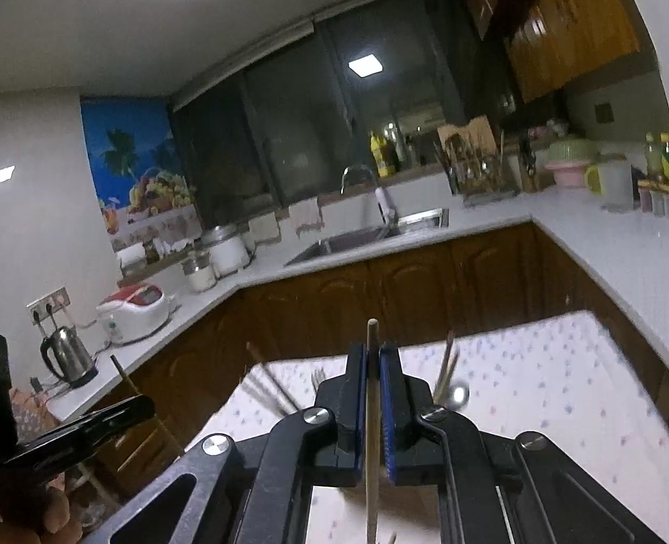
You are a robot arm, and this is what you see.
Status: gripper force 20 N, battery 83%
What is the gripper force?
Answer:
20 N
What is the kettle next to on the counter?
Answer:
the red and white rice cooker
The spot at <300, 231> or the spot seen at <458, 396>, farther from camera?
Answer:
The spot at <300, 231>.
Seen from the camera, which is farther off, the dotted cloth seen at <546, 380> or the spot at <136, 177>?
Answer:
The spot at <136, 177>.
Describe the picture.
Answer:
A black gripper holds a wooden stick upright over a table with a spotted white cloth, in a kitchen with brown cabinets, white counters and a sink below dark windows.
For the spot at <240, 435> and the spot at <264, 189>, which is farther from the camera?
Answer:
The spot at <264, 189>.
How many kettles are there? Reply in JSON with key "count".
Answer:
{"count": 1}
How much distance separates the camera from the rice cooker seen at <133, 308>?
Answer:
113 centimeters.
